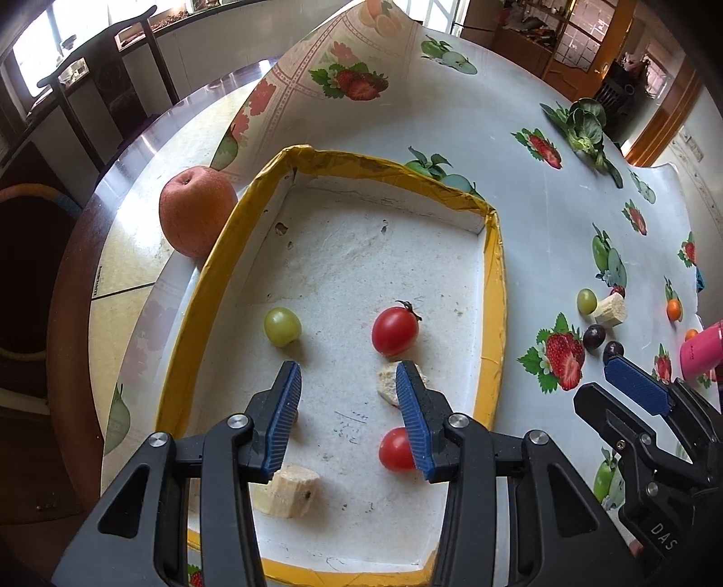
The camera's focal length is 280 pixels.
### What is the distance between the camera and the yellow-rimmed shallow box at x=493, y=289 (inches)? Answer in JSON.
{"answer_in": 7.3}

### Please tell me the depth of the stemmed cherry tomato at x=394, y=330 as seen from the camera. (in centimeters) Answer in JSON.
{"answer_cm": 17.2}

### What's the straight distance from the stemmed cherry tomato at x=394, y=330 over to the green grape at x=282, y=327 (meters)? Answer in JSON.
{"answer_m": 0.071}

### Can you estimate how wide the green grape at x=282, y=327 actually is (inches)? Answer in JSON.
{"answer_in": 0.9}

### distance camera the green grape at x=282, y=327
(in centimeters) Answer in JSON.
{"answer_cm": 17.4}

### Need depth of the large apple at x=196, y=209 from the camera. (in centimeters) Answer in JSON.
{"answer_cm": 17.3}

